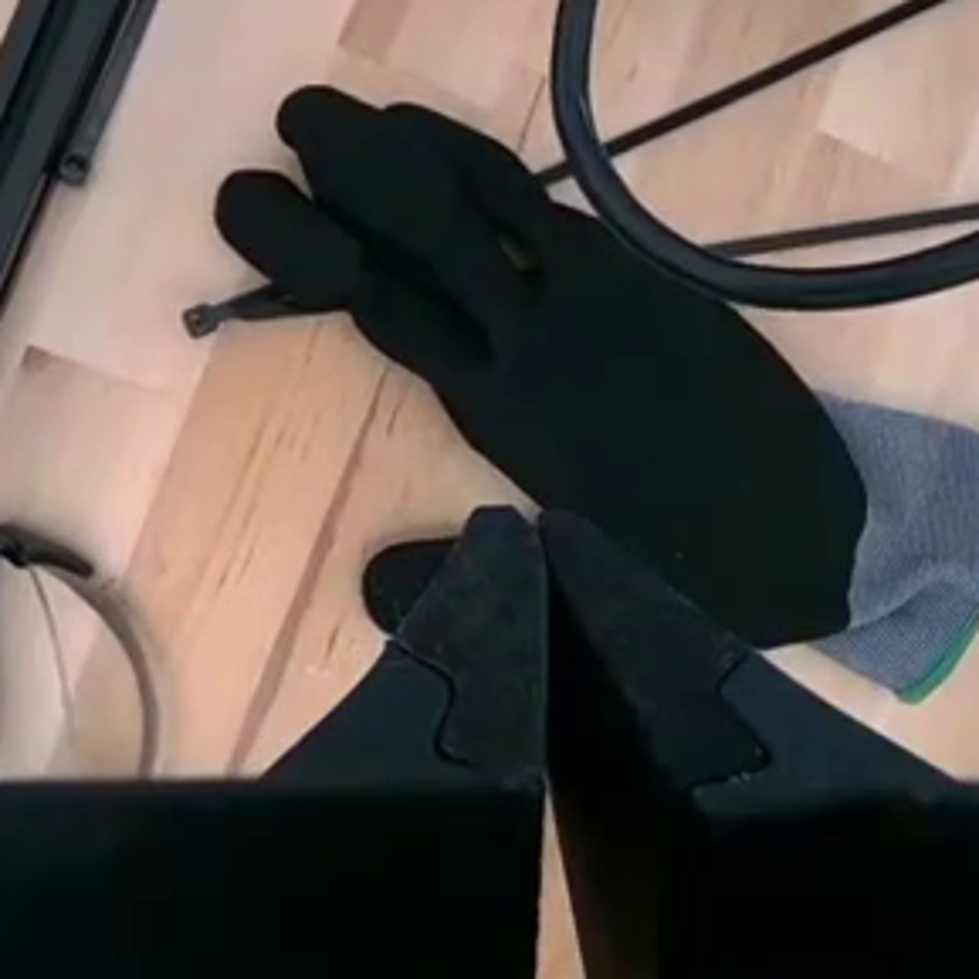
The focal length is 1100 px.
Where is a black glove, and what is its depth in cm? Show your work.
Location: (631, 404)
Edge pixels: (307, 173), (851, 559)
Span in the image = √((851 − 307)² + (559 − 173)²) = 667 px
Real span ≈ 18.4 cm
Distance from the camera = focal length × real span ÷ span in the image = 1100 × 18.4 ÷ 667 = 30.3 cm
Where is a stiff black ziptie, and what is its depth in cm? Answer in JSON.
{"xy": [262, 303], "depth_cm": 28.9}
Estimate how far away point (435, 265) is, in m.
0.287
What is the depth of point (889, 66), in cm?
31.7
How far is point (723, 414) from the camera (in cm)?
30.4
